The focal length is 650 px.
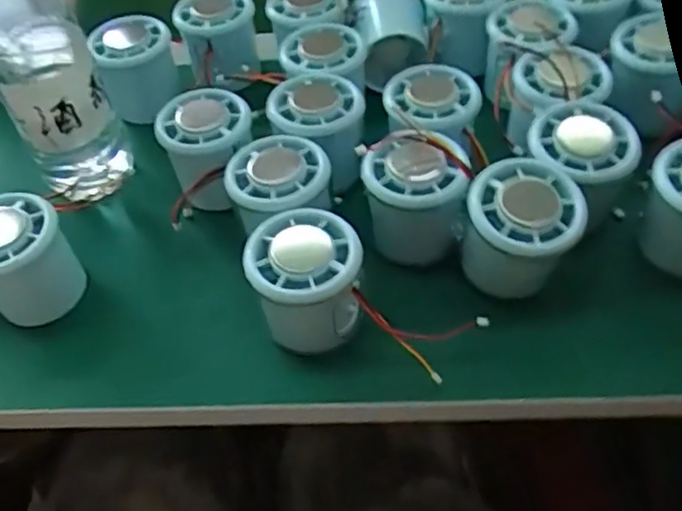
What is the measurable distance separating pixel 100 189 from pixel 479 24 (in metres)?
0.274

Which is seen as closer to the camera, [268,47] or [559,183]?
[559,183]

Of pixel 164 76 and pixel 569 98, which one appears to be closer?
pixel 569 98

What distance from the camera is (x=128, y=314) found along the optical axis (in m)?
0.386

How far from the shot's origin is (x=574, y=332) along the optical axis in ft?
1.228

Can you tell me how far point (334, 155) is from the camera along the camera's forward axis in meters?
0.387

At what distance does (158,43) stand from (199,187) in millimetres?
110

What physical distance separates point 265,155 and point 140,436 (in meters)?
0.252

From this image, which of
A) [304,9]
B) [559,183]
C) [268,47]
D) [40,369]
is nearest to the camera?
[559,183]

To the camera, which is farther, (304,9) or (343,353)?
(304,9)

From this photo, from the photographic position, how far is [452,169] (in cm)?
34.2

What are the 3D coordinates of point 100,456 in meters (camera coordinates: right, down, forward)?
(-0.181, 0.151, 0.490)

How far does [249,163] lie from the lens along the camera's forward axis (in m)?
0.354

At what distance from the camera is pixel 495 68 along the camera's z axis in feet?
1.432

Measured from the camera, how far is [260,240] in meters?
0.324

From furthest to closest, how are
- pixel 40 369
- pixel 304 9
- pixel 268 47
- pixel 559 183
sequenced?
pixel 268 47
pixel 304 9
pixel 40 369
pixel 559 183

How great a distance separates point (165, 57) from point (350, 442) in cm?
31.1

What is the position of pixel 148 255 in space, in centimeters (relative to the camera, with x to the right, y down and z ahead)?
(-12.2, 0.0, 41.0)

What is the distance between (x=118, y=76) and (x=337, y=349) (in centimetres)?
24.1

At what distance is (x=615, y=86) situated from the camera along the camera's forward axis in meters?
0.403

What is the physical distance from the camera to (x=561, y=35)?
41.6 centimetres

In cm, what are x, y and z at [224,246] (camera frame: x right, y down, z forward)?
(-7.2, -0.5, 40.3)

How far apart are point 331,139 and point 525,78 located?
125mm
